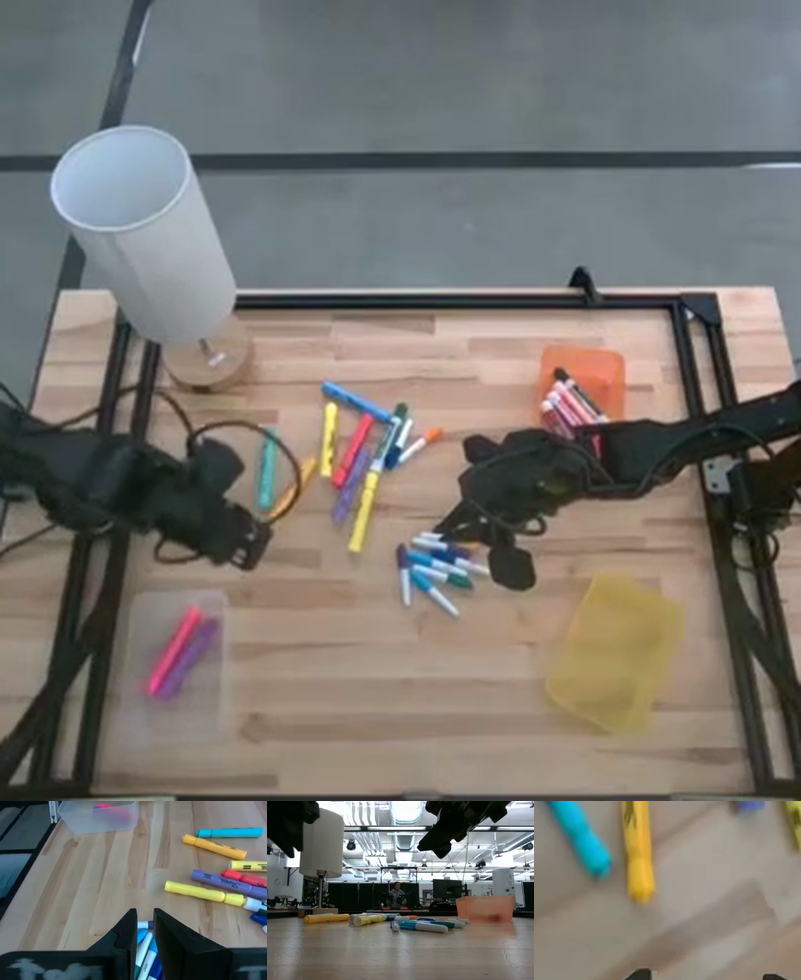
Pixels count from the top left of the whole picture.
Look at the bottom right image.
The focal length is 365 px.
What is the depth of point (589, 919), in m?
0.239
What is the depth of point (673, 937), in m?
0.250
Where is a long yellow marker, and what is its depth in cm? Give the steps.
Pixel: (633, 806)
Edges: (621, 811), (649, 809)
Span in the image = √((649 - 621)² + (811 - 809)²) = 28 px
Physical span ≈ 1.8 cm
Distance = focal length × physical span / span in the image = 365 × 1.8 / 28 = 23.5 cm
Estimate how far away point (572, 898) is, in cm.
23.6
